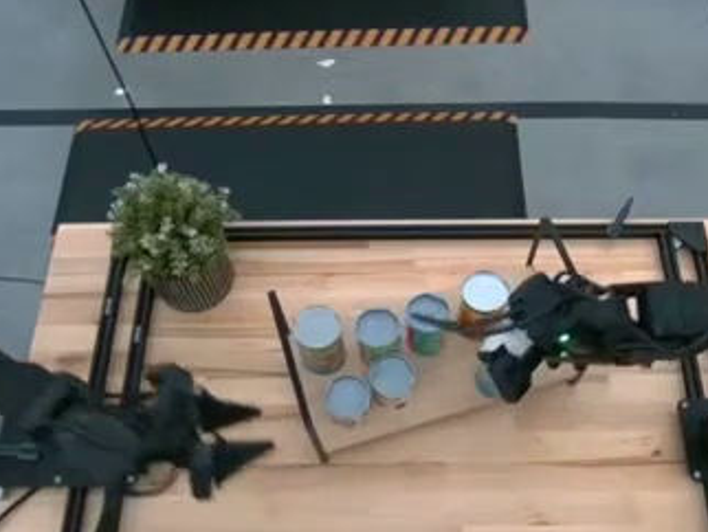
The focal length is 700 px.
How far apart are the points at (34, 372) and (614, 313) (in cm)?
61.0
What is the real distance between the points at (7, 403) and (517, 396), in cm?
54.8
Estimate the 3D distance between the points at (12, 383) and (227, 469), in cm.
24.0
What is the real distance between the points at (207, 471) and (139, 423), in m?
0.11
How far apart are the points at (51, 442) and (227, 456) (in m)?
0.17
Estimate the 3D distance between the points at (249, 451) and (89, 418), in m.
0.17
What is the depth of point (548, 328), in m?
0.71
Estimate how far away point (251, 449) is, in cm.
77.5
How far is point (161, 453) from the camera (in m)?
0.76
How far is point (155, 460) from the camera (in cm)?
76.2
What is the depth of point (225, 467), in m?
0.77
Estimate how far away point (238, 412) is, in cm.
85.1
